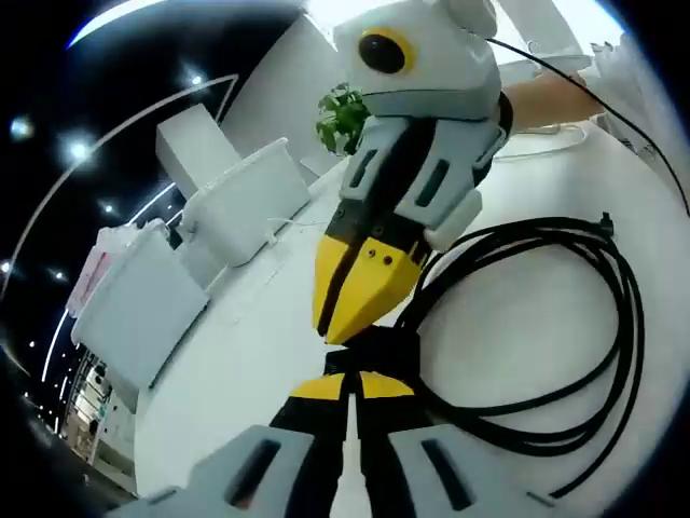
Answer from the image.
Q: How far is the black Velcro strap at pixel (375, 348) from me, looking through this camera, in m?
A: 0.121 meters
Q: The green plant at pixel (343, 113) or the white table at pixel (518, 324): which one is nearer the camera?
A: the white table
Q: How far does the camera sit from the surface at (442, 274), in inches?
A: 6.2 inches
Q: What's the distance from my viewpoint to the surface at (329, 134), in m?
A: 0.749 meters
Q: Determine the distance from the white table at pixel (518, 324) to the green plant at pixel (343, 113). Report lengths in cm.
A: 80.5 centimeters
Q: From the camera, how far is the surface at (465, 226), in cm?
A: 8.9 centimeters
